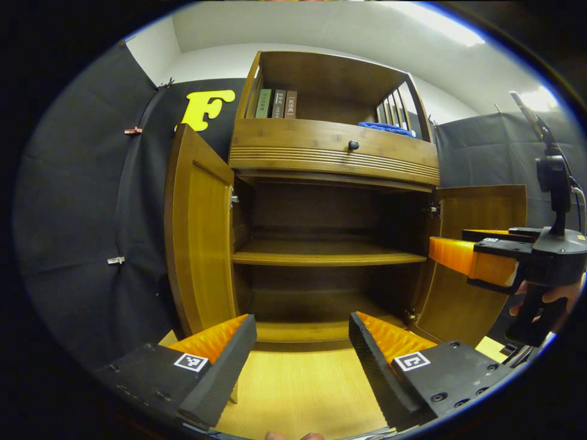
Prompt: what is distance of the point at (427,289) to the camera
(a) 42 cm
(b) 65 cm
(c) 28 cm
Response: (a) 42 cm

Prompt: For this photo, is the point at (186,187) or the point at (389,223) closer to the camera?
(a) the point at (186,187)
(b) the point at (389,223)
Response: (a) the point at (186,187)

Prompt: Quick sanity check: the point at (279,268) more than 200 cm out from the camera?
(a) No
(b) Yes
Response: (a) No

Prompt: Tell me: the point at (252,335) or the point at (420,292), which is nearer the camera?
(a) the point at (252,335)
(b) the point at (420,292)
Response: (a) the point at (252,335)

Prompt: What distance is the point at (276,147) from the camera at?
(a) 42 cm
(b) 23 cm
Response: (a) 42 cm

